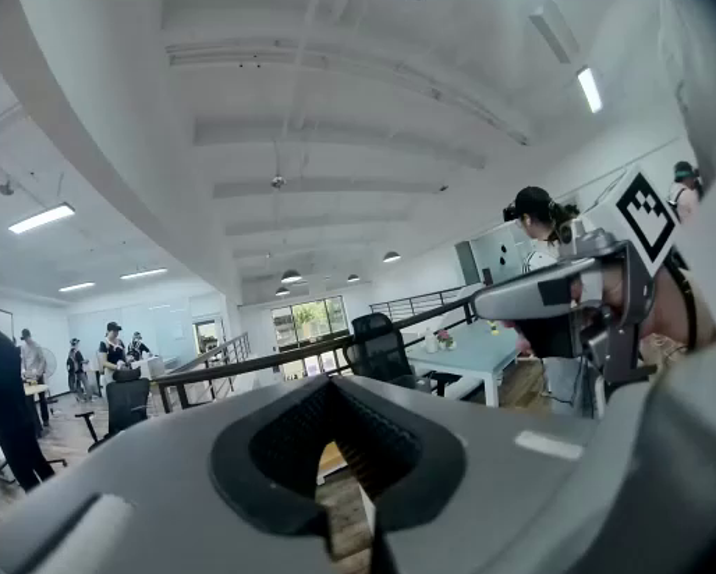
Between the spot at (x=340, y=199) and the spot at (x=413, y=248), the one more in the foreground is the spot at (x=340, y=199).
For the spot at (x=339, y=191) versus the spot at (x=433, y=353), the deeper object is the spot at (x=339, y=191).
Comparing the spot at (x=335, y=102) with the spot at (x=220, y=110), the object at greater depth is the spot at (x=335, y=102).
